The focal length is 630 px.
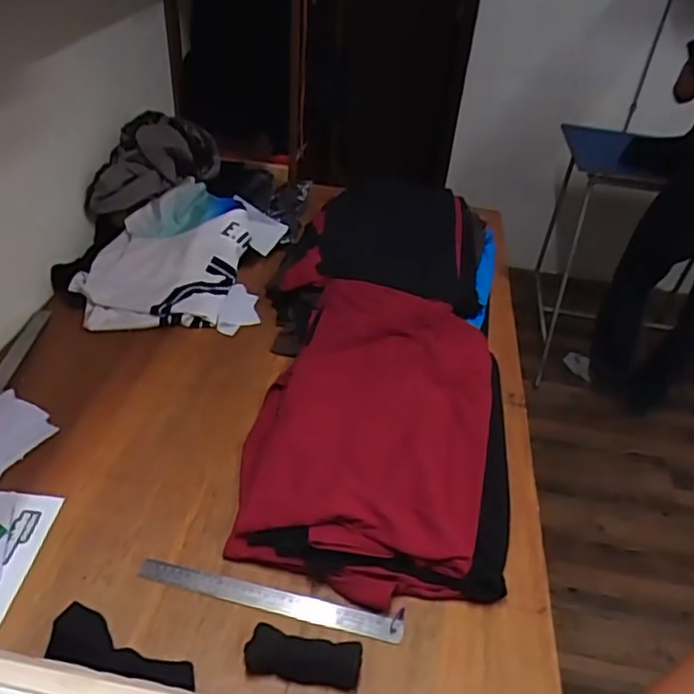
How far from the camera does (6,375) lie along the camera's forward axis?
0.994 m

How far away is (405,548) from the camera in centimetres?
78.8

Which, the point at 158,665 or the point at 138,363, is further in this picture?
the point at 138,363

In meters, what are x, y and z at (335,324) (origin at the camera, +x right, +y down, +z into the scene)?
(-0.020, -0.038, 1.087)

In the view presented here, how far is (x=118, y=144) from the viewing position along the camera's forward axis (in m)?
1.346

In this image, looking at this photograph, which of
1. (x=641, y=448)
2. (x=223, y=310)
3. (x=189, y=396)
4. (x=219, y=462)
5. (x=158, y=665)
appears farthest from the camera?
(x=641, y=448)

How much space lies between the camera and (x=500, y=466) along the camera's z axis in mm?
961

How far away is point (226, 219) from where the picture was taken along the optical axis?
1.333 m

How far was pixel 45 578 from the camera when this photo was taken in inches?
30.09

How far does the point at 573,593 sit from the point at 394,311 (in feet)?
3.544

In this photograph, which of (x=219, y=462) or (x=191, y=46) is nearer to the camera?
(x=219, y=462)

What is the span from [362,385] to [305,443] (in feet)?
0.462

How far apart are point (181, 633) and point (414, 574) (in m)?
0.285

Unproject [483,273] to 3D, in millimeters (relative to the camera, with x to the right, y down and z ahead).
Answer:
(306, -164, 1415)

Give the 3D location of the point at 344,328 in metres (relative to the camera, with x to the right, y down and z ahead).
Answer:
(-0.003, -0.031, 1.083)

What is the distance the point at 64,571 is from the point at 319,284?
62.4 centimetres

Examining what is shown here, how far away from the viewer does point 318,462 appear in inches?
35.35

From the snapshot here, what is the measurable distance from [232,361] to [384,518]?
1.393ft

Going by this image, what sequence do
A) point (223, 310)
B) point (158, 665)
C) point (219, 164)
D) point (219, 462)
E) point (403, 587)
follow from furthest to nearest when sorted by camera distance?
point (219, 164), point (223, 310), point (219, 462), point (403, 587), point (158, 665)

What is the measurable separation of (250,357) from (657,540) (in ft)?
4.769

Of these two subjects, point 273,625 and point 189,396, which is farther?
point 189,396

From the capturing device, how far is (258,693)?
68.8 centimetres

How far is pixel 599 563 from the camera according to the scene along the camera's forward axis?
1788 mm
